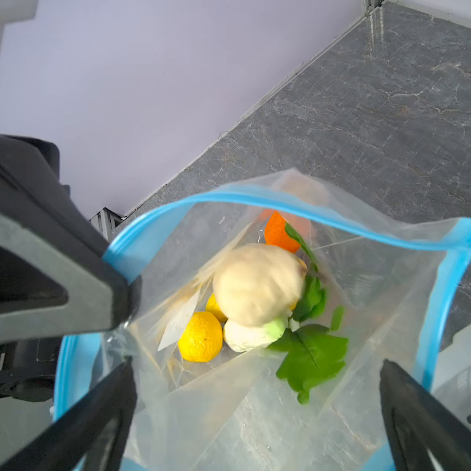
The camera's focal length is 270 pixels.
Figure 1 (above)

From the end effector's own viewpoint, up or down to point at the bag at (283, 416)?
Down
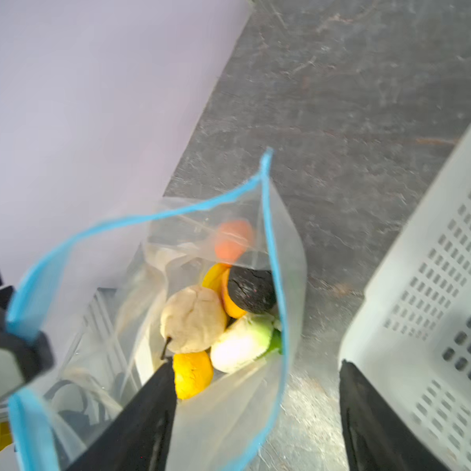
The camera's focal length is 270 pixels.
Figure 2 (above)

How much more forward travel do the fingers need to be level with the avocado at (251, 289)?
14.7 cm
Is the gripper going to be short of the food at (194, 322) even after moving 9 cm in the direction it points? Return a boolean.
True
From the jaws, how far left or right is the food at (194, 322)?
Left by 6.3 cm
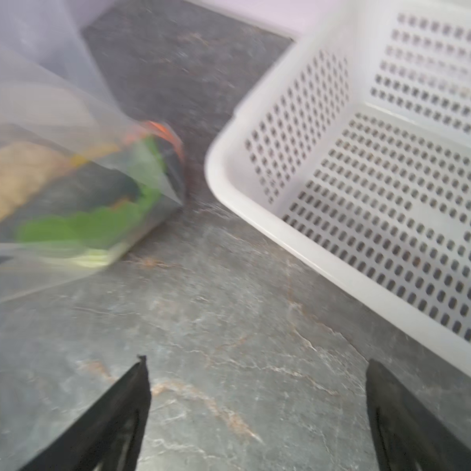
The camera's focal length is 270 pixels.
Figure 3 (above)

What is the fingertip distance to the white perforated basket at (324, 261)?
7.9 cm
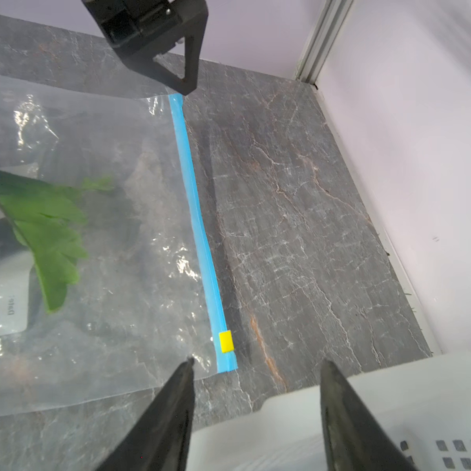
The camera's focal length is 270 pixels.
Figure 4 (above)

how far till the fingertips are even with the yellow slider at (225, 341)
9.0 cm
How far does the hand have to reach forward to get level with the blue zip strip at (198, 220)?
18.4 cm
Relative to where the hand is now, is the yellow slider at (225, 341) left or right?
Left
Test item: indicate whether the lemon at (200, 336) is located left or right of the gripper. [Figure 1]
Left
